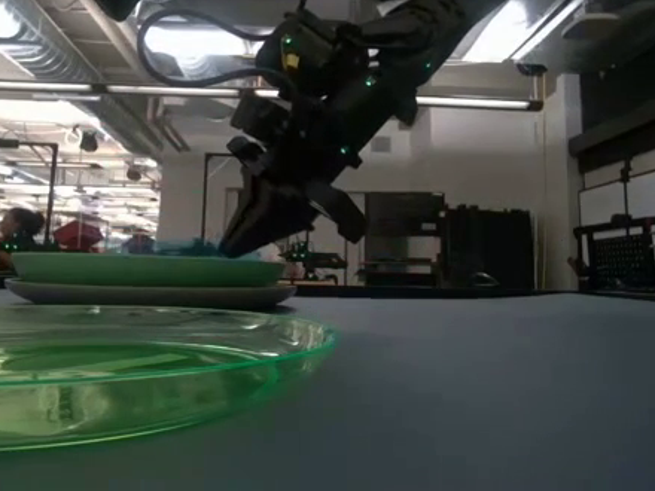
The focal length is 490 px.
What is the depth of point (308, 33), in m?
0.448
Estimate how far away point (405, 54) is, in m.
0.428
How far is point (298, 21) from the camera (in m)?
0.456
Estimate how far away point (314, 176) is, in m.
0.378
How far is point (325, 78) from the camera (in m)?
0.446
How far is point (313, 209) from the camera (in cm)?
41.9
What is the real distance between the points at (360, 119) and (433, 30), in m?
0.098
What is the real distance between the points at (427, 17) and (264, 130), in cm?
17.8
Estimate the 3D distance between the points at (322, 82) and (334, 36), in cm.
4.8
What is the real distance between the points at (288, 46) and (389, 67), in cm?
9.5
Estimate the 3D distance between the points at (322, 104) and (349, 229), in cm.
12.8
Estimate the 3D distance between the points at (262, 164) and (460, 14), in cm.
21.8
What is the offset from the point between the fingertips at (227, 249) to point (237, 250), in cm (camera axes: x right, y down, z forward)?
1.0, 0.1, -0.6
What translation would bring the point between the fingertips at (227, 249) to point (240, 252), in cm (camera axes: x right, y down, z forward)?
1.3, 0.2, -0.4
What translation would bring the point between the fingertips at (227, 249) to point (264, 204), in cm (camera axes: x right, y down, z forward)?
3.5, -4.0, -1.9
